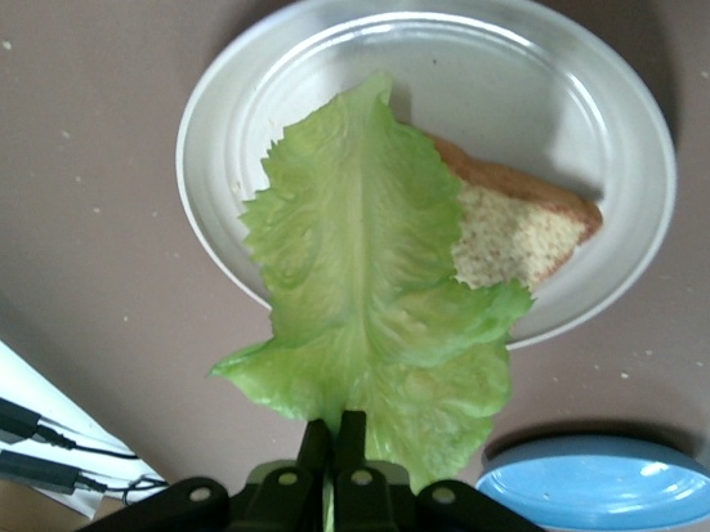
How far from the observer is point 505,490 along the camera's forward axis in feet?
1.551

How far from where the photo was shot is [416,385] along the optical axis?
16.3 centimetres

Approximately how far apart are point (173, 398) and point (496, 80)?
16.39 inches

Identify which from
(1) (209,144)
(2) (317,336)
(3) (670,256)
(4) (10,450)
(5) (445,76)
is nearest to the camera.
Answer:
(2) (317,336)

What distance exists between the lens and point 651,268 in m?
0.243

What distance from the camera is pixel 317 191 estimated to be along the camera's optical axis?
0.544 feet

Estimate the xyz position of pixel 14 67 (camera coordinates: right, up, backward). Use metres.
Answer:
(-0.146, 0.085, -0.216)

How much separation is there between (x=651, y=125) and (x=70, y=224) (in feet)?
0.975

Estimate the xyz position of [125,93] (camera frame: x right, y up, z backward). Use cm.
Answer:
(-9.9, 7.5, -21.7)

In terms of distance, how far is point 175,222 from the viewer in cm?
27.7

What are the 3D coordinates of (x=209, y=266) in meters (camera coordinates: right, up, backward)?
(-0.087, 0.000, -0.303)

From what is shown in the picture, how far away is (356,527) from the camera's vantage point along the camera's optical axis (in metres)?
0.094

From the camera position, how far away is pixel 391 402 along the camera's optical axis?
0.529 feet

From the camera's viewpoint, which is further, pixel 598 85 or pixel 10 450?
pixel 10 450

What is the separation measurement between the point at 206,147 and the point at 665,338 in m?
0.269

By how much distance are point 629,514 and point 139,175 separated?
0.510 meters

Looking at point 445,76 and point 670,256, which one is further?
point 670,256

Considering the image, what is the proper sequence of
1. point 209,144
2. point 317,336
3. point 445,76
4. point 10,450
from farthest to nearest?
point 10,450 > point 209,144 > point 445,76 > point 317,336

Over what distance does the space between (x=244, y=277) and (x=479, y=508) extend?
0.609ft

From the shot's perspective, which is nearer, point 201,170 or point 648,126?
point 648,126

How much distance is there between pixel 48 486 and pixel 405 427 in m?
0.841

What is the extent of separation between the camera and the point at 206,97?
0.179 metres

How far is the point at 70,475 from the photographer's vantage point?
2.526ft
